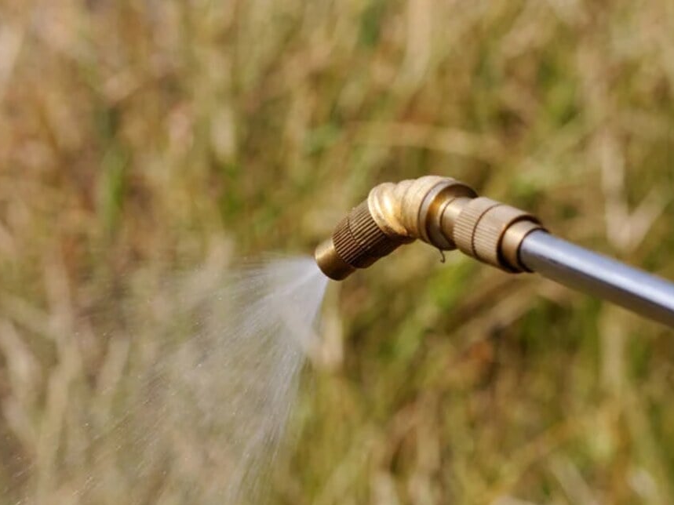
what is distance of the brass spray nozzle seen at (425, 223) to the camera
503 mm.
How far from the camera would you say the surface at (526, 242) is?
459 mm.
Under 280 mm from the camera, the surface at (371, 215)?
No.
From where this photo was taken, how far away is the surface at (500, 246)?
466 mm.
